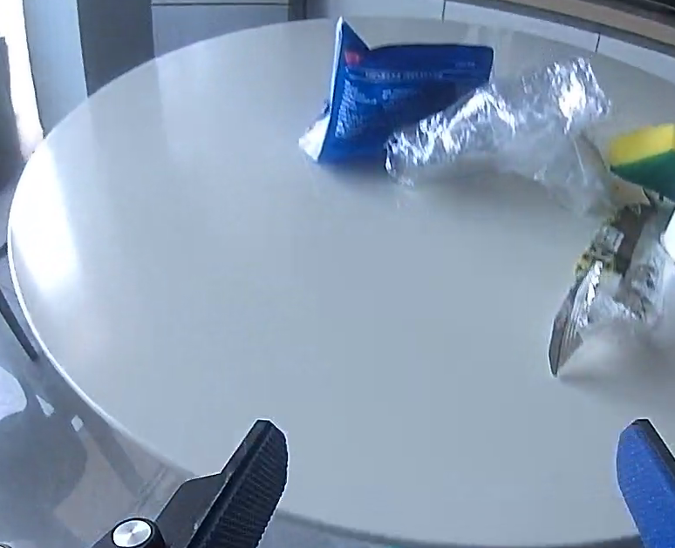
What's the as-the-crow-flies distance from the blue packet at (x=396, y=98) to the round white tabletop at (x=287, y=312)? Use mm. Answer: 201
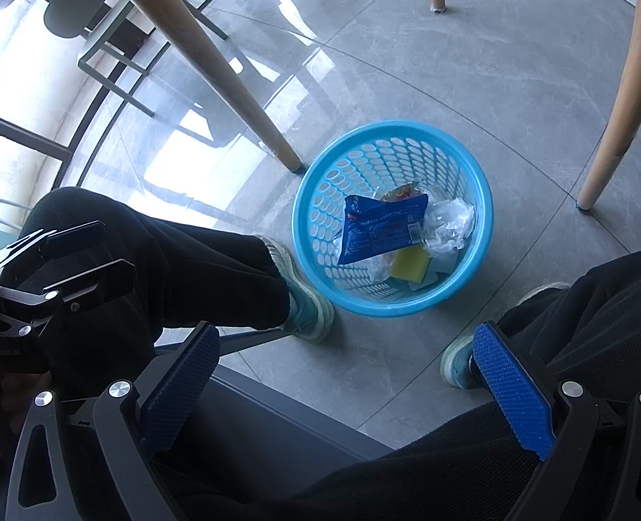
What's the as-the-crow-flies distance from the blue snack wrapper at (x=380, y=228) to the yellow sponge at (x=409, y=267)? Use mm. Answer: 83
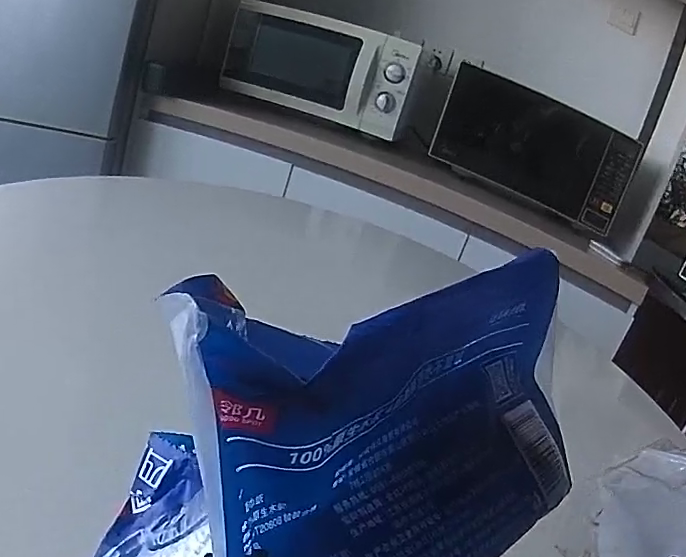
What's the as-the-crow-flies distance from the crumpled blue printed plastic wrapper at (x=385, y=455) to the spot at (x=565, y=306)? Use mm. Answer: 1183
